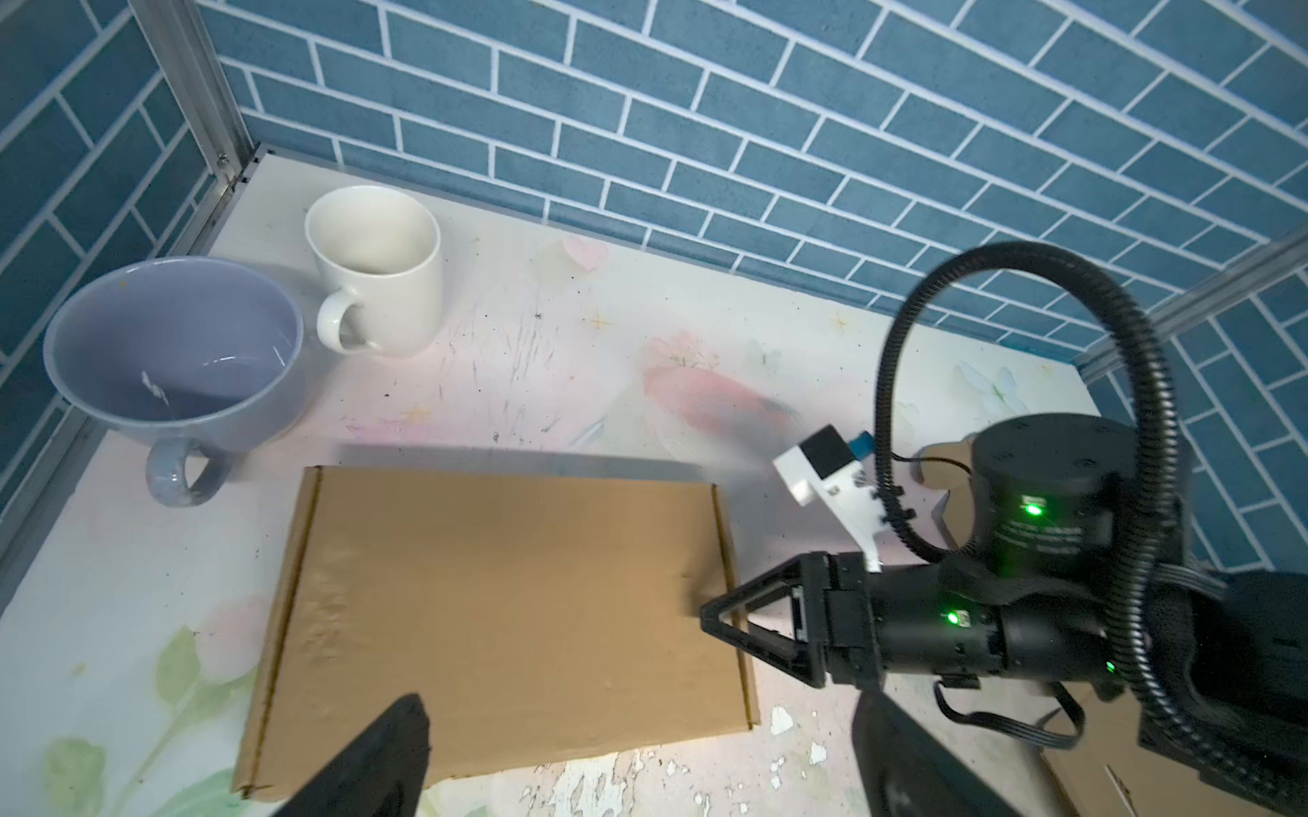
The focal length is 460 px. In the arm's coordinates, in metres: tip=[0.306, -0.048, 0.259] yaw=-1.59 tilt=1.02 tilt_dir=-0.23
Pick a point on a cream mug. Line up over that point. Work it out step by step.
Cream mug: at (370, 228)
Spot straight below the gripper: (521, 723)
Offset right in the picture ≈ -0.148 m
Offset up in the picture ≈ 0.303 m
Picture right, in the arm's axes = (cos(yaw), sin(yaw)) = (cos(-1.59), sin(-1.59)) = (-0.019, -1.000)
Picture up, in the arm's axes = (-sin(yaw), cos(yaw)) = (1.000, -0.019)
Move = offset right × picture right + offset up × picture up = -0.148 × (-0.019, -1.000) + 0.303 × (1.000, -0.019) = (0.306, 0.142) m
Goal = tip + move = (0.306, -0.048) + (0.306, 0.142) = (0.612, 0.094) m
Length of the move = √(0.306² + 0.142²) = 0.337 m
Lined up before the move (within 0.02 m)? 0.337 ≥ 0.02, so no
